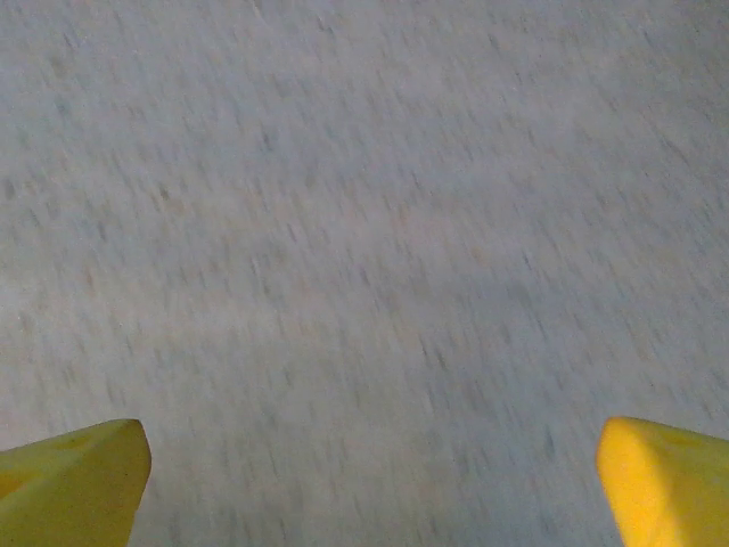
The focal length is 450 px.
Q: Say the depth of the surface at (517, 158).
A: ~20 centimetres.
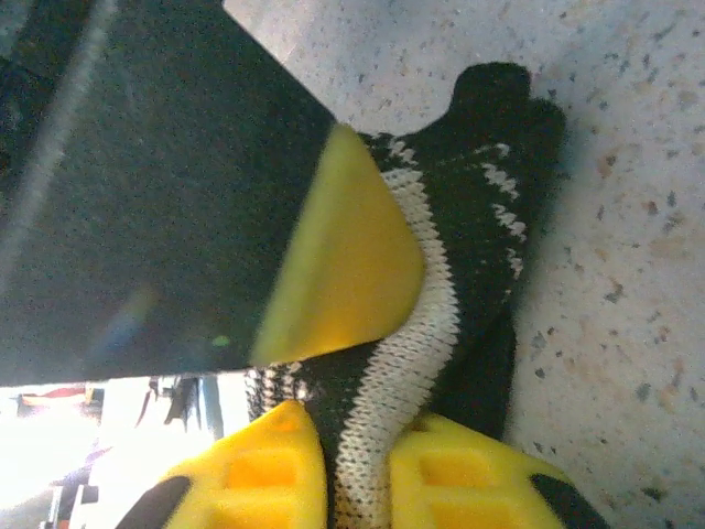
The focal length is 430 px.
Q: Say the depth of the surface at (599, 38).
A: ~9 centimetres.
